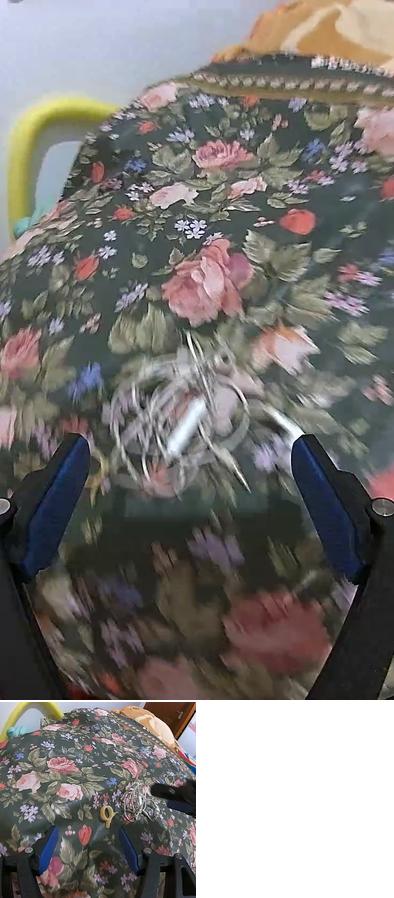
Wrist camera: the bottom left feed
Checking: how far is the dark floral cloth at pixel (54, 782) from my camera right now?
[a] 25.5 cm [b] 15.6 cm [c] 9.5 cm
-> [b]
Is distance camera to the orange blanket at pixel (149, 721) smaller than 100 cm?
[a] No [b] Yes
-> [b]
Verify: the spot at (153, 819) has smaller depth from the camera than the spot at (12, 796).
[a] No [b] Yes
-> [a]
